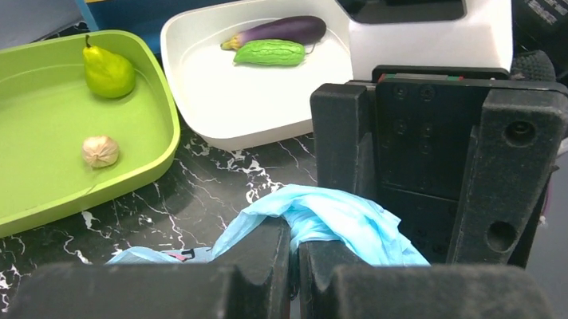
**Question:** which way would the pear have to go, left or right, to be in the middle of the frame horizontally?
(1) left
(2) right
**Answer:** 2

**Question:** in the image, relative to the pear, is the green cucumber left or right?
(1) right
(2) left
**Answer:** 1

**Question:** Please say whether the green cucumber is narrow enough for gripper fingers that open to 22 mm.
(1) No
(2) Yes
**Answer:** 1

